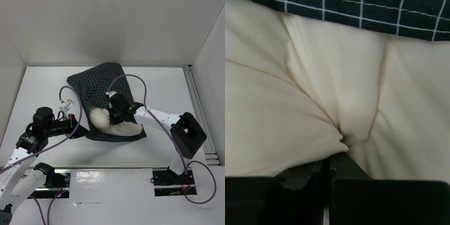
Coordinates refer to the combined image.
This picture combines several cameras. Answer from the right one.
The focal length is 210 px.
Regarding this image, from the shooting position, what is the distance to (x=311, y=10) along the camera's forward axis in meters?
0.117

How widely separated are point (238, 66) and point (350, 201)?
11.0cm

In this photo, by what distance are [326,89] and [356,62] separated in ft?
0.078

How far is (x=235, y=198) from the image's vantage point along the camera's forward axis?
0.104 ft

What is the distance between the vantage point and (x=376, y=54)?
12.4cm

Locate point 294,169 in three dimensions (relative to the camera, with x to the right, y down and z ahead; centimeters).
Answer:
(-1.7, 2.3, 8.7)

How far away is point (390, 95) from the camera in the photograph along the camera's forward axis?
0.453ft

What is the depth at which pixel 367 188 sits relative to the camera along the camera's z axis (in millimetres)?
33

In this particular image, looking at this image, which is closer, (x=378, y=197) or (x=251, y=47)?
(x=378, y=197)

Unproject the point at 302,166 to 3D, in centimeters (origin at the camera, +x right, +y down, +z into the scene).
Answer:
(-1.5, 2.3, 9.0)

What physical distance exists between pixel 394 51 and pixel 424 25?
0.075ft

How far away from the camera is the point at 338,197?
0.106ft

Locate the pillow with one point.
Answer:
(241, 93)

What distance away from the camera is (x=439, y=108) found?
0.447 ft

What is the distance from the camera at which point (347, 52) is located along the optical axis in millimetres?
123

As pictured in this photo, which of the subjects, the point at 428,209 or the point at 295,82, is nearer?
the point at 428,209
